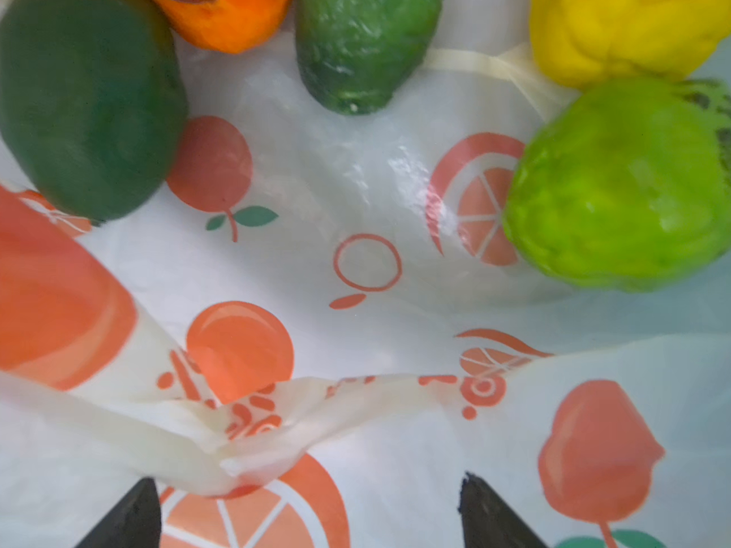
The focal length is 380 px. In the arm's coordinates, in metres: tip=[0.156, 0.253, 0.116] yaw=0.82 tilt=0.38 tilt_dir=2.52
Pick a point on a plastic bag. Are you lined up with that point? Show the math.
Plastic bag: pixel (372, 315)
Going straight down, the gripper lands at: (322, 365)
Offset right in the image ≈ 0.025 m
Offset up in the image ≈ 0.025 m
Image right, in the arm's axes = (cos(yaw), sin(yaw)) = (cos(0.82), sin(0.82)) = (0.682, 0.731)
Image up, in the arm's axes = (-sin(yaw), cos(yaw)) = (-0.731, 0.682)
Move = offset right * image right + offset up * image up = 0.025 * (0.682, 0.731) + 0.025 * (-0.731, 0.682) = (-0.001, 0.035) m
Goal = tip + move = (0.156, 0.253) + (-0.001, 0.035) = (0.155, 0.288) m
Distance to move = sqrt((-0.001)^2 + 0.035^2) = 0.035 m
Lined up (within 0.02 m)? 0.035 >= 0.02, so no
